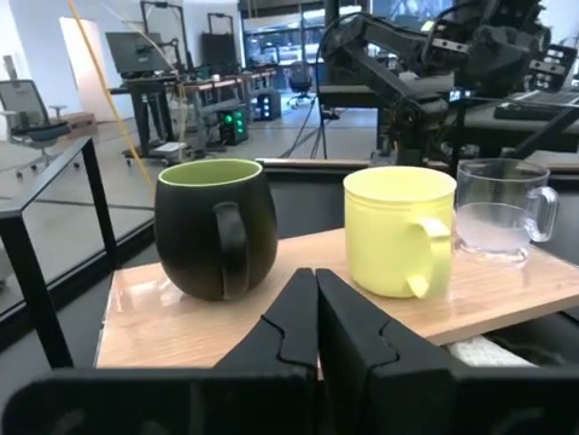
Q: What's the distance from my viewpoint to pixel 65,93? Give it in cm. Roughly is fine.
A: 489 cm
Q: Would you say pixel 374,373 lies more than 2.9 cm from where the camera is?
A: yes
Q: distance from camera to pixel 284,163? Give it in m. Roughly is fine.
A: 0.88 m
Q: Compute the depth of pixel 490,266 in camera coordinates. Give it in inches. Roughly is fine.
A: 14 in
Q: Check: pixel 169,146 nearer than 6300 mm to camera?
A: yes
